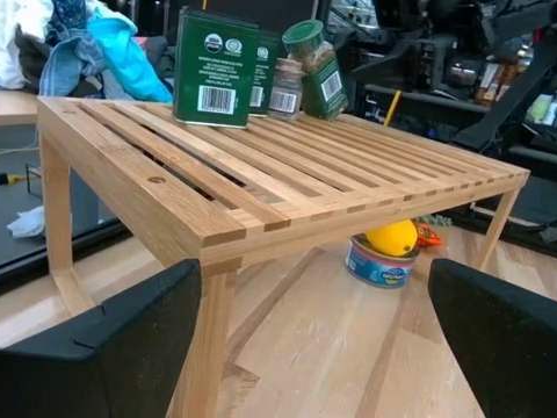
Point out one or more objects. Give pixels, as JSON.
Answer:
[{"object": "tiny glass jar", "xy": [284, 88]}]

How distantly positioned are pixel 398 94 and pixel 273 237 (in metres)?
1.072

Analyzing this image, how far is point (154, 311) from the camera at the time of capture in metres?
0.075

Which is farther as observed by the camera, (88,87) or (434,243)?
(88,87)

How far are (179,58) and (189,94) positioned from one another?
0.027m

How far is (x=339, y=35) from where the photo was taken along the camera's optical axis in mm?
517

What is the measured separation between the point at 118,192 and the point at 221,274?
7.6 centimetres

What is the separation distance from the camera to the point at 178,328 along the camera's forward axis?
8.7cm

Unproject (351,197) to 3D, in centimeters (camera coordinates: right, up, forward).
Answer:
(3.8, 0.6, 19.9)

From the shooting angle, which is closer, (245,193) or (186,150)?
(245,193)

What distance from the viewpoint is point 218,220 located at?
146 mm

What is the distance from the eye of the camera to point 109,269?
1.244 feet

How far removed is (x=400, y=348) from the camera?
349 mm

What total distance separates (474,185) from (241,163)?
19.3cm

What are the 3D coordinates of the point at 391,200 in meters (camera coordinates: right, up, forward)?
(0.064, 0.005, 0.214)

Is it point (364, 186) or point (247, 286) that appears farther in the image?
point (247, 286)

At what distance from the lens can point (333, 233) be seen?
187mm

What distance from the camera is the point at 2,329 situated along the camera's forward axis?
286 mm
